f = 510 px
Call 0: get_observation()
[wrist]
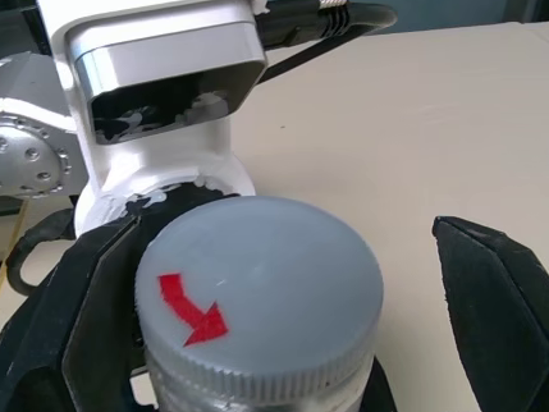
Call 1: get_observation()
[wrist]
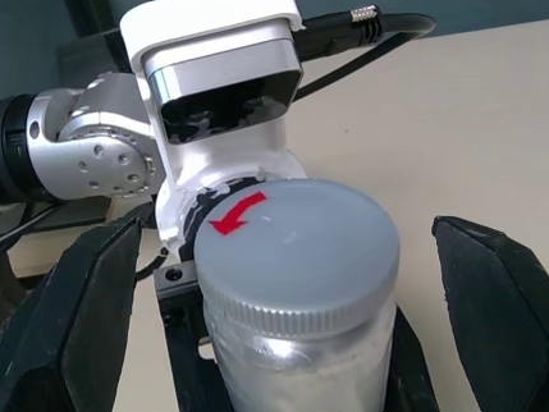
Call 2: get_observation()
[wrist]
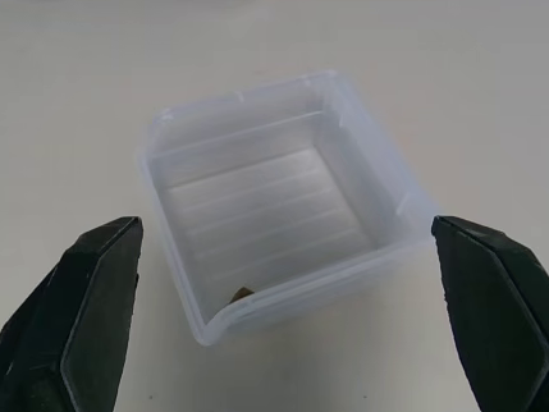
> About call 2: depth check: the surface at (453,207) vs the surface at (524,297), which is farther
the surface at (453,207)
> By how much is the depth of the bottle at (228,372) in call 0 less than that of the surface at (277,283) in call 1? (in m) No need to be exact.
0.02 m
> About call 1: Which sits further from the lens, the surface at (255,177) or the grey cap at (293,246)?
the surface at (255,177)
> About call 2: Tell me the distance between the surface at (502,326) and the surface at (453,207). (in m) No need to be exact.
0.17 m
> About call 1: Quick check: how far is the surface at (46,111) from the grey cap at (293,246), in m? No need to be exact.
0.16 m
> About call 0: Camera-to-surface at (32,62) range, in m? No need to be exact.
0.19 m
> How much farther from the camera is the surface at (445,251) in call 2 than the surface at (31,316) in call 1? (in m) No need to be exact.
0.04 m
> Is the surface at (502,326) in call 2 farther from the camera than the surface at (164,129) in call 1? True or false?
false
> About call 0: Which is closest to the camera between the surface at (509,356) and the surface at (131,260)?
the surface at (509,356)
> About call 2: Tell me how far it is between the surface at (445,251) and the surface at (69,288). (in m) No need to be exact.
0.08 m
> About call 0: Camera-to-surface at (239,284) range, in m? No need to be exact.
0.10 m
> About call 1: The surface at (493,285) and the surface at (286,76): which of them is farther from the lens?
the surface at (286,76)
